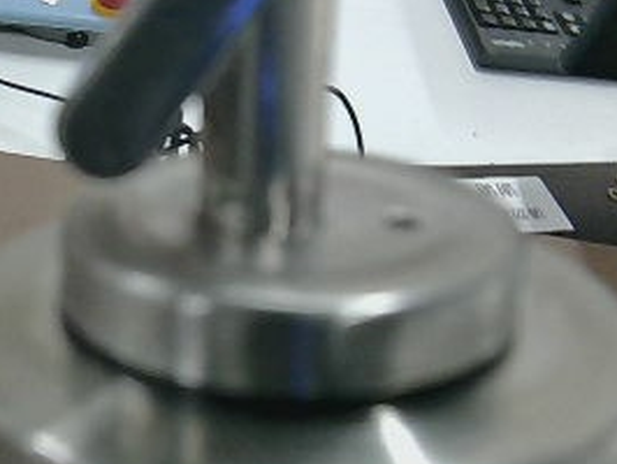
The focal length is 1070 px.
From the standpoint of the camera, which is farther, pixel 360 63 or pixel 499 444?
pixel 360 63

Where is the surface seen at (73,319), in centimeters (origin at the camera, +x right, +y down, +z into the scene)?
(-3.8, 1.4, 17.3)

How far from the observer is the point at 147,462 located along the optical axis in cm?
15.3

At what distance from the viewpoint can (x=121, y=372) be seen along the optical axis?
0.167 m

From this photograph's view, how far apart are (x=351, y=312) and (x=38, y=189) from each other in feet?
1.403

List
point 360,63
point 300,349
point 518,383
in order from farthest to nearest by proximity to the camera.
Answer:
point 360,63
point 518,383
point 300,349

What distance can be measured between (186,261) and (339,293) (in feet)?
0.080

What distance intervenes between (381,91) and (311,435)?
748 mm

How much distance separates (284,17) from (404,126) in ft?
2.339

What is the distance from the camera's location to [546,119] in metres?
0.926

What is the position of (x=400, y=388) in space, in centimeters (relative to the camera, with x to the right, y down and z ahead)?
(1.4, 2.4, 16.8)

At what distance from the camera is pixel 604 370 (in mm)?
227

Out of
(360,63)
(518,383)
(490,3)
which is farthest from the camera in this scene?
(490,3)

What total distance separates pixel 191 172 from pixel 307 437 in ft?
0.199

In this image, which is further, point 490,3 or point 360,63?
point 490,3

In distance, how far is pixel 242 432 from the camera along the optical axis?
159mm

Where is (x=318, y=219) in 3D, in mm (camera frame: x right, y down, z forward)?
(2, -2, 182)

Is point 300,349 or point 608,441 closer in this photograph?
point 300,349

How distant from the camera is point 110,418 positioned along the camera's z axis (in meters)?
0.159

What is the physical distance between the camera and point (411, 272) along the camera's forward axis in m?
0.173

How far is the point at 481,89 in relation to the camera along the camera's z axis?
3.059 ft

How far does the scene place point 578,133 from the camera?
0.924 meters

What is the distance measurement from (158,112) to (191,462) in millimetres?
50
